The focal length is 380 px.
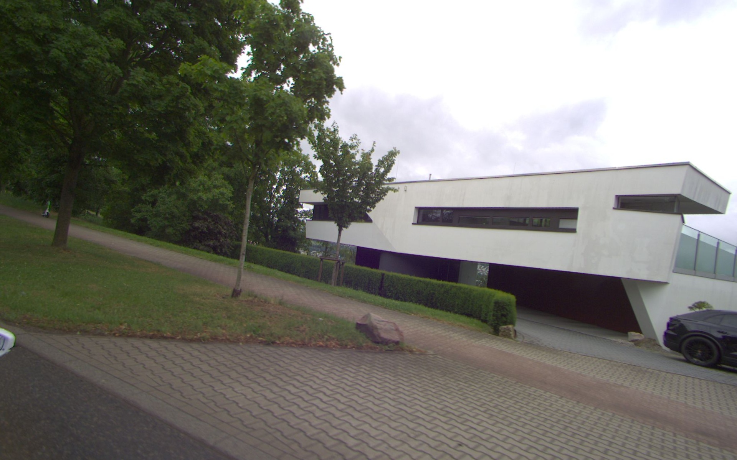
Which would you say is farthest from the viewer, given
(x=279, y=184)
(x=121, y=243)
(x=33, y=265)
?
(x=279, y=184)

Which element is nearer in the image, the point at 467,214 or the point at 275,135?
the point at 275,135

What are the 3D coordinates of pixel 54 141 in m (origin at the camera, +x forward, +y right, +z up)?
(10.63, -8.85, 2.68)

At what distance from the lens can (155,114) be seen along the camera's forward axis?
8.33 meters

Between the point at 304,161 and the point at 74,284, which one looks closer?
the point at 74,284

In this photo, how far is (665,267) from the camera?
46.2 feet

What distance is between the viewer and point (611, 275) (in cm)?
1540

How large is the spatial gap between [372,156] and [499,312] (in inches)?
342

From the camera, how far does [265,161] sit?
7.05 m

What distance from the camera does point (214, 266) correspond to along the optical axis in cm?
1359

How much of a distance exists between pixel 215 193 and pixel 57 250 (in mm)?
17992

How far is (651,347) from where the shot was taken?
13.7 m

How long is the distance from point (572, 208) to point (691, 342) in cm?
783

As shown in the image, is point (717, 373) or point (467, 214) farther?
point (467, 214)

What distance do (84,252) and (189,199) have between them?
1618 cm

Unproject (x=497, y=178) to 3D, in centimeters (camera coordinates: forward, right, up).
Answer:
(1987, 667, 312)

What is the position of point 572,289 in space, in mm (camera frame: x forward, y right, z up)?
(20923, 11145, -2613)

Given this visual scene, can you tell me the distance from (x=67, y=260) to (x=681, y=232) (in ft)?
66.4

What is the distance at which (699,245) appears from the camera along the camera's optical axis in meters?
16.4

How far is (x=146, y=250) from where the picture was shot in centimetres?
1534

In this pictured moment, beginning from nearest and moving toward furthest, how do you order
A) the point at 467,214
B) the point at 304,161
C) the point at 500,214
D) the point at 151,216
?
the point at 500,214 → the point at 467,214 → the point at 151,216 → the point at 304,161

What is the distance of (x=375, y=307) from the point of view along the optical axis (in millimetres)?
10066

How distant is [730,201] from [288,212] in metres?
35.0
